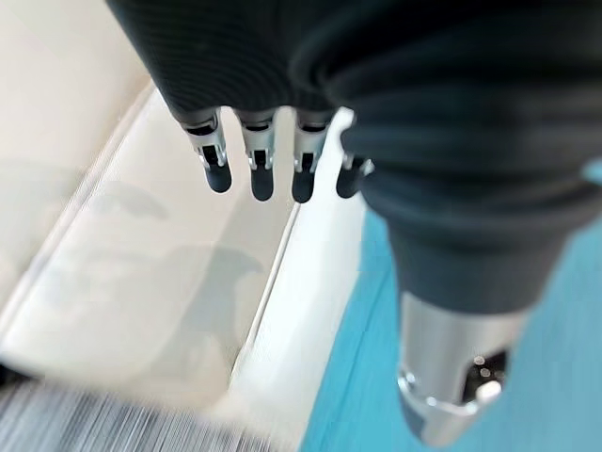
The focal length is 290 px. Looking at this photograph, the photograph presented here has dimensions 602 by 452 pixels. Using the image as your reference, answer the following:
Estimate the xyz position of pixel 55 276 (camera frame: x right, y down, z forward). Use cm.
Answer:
(-18.4, 2.5, 21.7)

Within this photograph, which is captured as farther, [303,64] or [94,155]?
[94,155]

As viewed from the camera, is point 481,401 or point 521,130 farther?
point 481,401

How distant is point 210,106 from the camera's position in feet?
0.280

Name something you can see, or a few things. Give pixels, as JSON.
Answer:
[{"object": "blue cushion", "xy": [375, 378]}]

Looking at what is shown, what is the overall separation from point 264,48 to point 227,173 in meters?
0.106

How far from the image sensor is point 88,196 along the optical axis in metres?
0.227

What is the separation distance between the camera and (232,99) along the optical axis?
0.080 meters

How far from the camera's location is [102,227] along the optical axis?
0.763 ft

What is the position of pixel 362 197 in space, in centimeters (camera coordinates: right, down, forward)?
(1.3, -1.1, 7.0)

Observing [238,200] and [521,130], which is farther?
[238,200]

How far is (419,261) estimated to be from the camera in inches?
2.49

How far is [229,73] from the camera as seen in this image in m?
0.071

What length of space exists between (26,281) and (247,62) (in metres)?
0.242

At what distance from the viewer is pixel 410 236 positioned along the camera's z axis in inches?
2.42

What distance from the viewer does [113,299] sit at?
238mm

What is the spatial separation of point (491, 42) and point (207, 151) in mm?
120

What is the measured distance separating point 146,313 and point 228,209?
0.123 m
